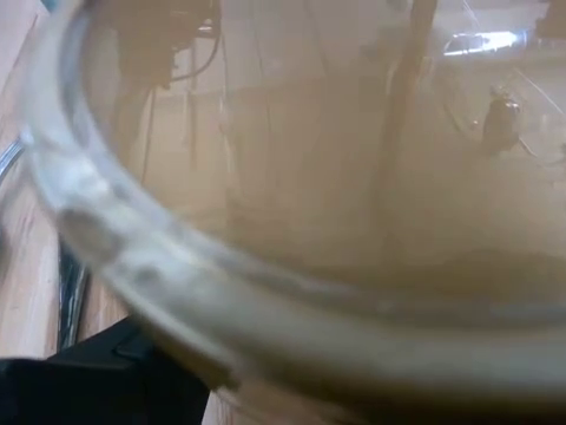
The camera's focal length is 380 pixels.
the surface at 6,80 camera depth: 0.214 m
the surface at 6,289 distance from lens: 0.142 m
the surface at 203,399 depth: 0.081 m
